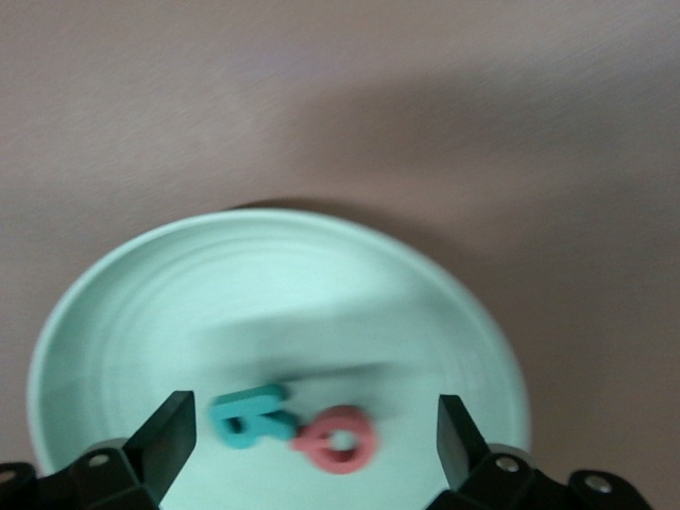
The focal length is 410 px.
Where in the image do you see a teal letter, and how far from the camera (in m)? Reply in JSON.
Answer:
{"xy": [252, 418], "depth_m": 0.183}

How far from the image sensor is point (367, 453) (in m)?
0.186

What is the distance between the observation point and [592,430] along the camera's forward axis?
194 millimetres

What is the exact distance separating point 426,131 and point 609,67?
68mm

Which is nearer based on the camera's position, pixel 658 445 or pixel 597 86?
pixel 597 86

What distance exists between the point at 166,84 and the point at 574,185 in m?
0.161

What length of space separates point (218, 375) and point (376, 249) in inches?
3.86

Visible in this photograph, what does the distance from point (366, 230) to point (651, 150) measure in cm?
11.3

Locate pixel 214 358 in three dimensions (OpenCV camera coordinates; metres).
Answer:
(-0.058, 0.044, 0.184)

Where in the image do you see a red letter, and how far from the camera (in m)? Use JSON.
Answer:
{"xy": [338, 436], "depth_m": 0.192}

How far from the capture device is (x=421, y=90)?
15.1cm

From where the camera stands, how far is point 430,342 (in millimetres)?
174

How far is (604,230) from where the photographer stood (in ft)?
0.540

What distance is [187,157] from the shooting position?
161mm

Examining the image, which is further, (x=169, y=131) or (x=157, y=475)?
(x=169, y=131)

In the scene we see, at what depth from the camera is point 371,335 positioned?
0.177 metres

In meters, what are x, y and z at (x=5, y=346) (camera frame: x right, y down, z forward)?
(-0.156, 0.040, 0.189)

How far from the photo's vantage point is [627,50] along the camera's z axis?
0.477 ft
